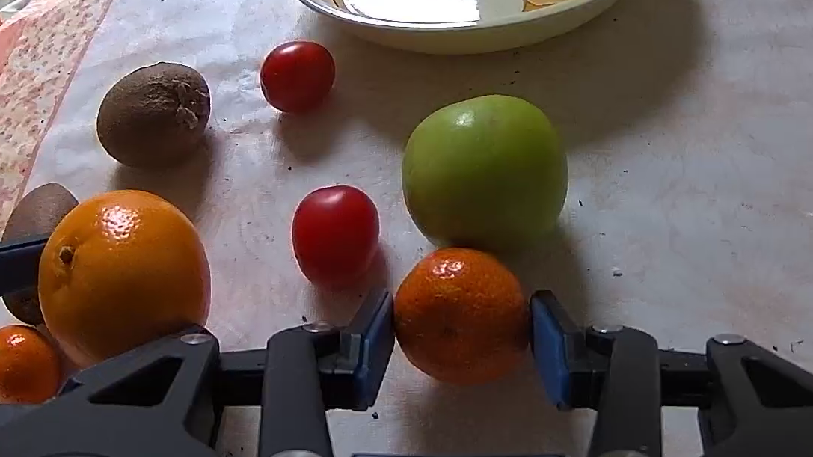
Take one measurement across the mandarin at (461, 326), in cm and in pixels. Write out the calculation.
Actual span ≈ 3.5 cm
Edge pixels: (461, 248), (461, 385)
Span in the image = 385 - 248 = 137 px
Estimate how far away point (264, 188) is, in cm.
22.3
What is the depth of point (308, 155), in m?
0.231
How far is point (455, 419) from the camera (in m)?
0.162
